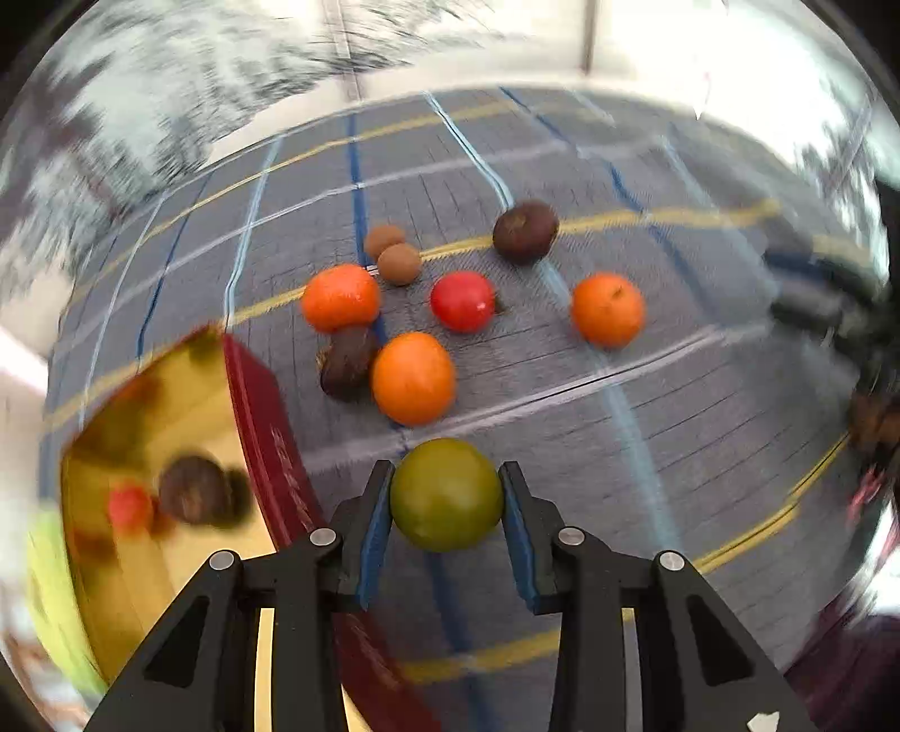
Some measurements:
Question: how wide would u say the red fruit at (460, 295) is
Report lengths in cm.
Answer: 3.2 centimetres wide.

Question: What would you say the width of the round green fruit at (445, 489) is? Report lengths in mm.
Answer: My estimate is 35 millimetres.

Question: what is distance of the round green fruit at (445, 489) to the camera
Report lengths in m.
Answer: The round green fruit at (445, 489) sits about 0.096 metres away.

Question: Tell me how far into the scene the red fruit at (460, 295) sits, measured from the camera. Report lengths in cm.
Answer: I'd estimate 16.2 centimetres.

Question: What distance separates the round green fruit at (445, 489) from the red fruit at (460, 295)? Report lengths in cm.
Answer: They're about 9.8 centimetres apart.

